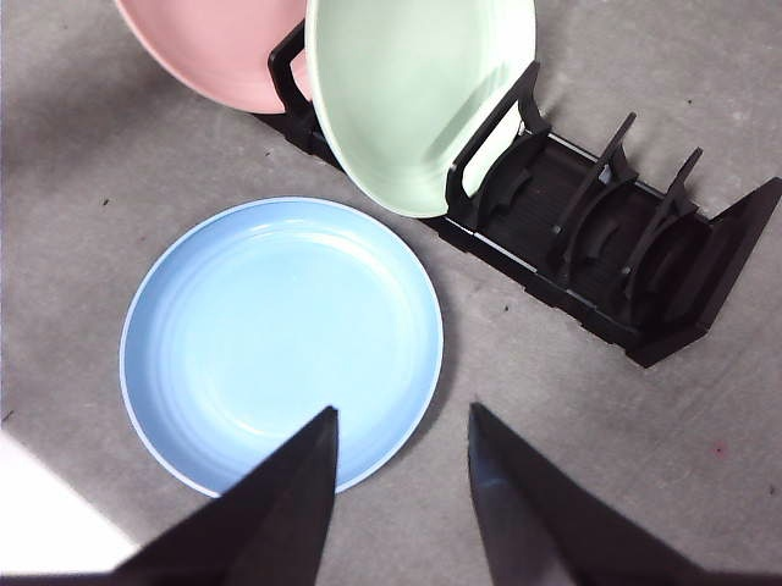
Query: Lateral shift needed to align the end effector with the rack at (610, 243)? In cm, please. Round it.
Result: right by 15
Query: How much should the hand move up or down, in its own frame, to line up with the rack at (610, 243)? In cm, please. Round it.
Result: down by 4
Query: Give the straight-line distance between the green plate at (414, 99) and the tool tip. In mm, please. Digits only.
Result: 299
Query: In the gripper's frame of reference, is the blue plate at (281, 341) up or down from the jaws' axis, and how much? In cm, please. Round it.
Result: down by 9
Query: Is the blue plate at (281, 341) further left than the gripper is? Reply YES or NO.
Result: YES
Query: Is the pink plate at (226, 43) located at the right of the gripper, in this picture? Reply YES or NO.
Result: NO
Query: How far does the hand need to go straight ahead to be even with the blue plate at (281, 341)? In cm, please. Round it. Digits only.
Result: 23
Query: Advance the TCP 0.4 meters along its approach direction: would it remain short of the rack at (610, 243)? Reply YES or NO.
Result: NO
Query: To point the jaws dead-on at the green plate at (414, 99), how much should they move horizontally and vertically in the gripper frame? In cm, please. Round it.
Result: right by 1, up by 6
